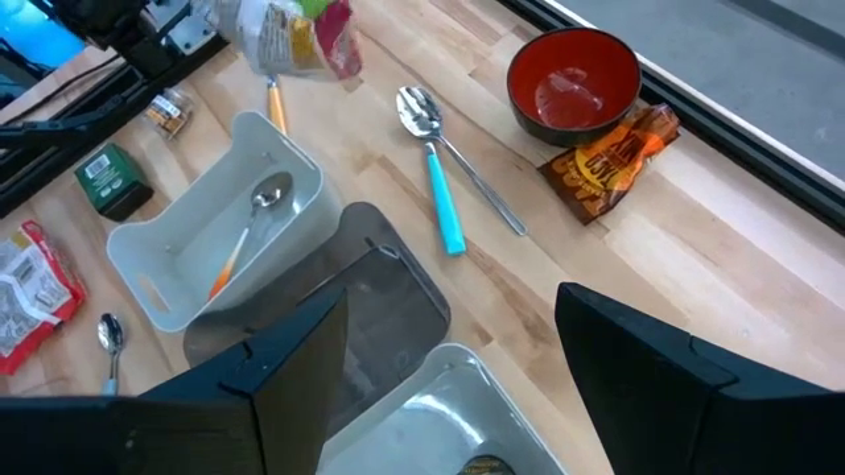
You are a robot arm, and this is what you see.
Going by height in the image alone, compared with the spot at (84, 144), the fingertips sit lower.
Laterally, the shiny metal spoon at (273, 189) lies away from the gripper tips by 7 inches to the left.
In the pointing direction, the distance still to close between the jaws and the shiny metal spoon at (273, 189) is 14 inches.
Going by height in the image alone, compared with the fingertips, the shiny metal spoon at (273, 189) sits higher.
